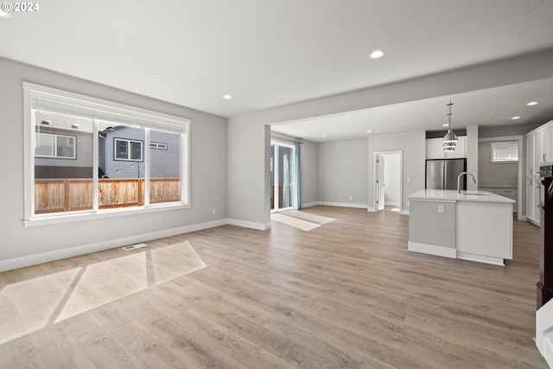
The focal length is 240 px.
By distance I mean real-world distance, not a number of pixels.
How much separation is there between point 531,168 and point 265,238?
22.9ft

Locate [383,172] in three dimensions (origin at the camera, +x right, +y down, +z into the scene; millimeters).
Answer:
(4007, -454, 8953)

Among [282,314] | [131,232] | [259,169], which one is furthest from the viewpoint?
[259,169]

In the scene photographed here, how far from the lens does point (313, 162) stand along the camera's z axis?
389 inches

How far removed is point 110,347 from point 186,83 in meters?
3.50

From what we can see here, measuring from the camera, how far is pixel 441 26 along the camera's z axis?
7.64 ft

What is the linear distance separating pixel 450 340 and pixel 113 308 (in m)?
2.87

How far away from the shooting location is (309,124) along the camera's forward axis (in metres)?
6.68

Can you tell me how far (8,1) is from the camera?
6.79ft

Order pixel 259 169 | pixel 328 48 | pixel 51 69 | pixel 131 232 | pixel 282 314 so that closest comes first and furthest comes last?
pixel 282 314 → pixel 328 48 → pixel 51 69 → pixel 131 232 → pixel 259 169

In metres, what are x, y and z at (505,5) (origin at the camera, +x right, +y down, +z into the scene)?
(1.97, -1.54, 2.05)

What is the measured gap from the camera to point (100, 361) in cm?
158

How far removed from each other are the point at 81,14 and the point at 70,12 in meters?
0.09

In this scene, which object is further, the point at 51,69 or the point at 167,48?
the point at 51,69

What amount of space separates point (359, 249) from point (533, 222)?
5329mm

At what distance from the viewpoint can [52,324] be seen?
2.00 m

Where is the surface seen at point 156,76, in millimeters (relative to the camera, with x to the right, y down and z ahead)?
(-1777, -1604, 3541)

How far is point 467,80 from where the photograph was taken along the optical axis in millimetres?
3221

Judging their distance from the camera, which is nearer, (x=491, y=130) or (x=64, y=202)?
(x=64, y=202)

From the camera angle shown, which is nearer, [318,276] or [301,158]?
[318,276]

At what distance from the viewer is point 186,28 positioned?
7.86 ft

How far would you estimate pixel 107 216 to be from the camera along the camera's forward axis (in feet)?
13.1

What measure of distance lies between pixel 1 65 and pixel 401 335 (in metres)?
5.31
